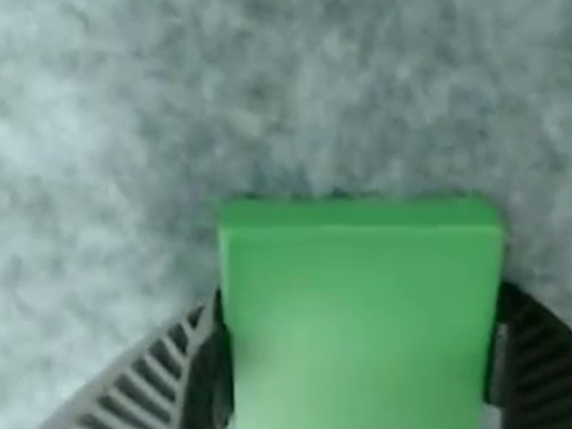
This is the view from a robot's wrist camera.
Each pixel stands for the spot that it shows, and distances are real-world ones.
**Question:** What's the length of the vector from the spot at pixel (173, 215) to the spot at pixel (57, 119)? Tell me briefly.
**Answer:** Around 19 mm, point to point.

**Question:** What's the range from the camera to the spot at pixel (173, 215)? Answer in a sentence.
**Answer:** It's 110 mm away.

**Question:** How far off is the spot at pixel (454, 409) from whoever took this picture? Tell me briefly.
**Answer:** Somewhere near 117 mm.

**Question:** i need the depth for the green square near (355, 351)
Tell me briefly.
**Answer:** About 112 mm.

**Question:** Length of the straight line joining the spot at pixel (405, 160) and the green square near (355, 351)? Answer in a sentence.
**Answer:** The distance is about 27 mm.

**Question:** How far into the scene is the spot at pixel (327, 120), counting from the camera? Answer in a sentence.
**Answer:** It's about 102 mm away.

